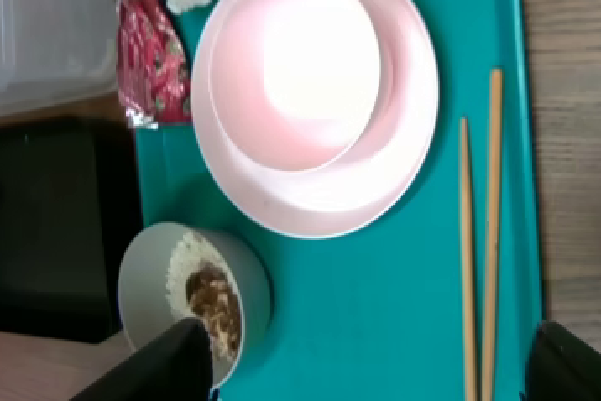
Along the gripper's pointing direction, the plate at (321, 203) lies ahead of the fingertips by 24.5 centimeters.
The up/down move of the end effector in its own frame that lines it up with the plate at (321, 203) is 11.2 centimeters down.
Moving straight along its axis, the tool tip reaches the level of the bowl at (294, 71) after 28.1 centimeters.
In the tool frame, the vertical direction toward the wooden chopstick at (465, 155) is down.
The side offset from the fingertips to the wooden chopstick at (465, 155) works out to 5.7 centimeters right.
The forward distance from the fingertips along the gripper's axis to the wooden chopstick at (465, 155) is 22.0 centimeters.
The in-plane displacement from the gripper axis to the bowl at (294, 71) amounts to 5.0 centimeters left and 3.2 centimeters down.
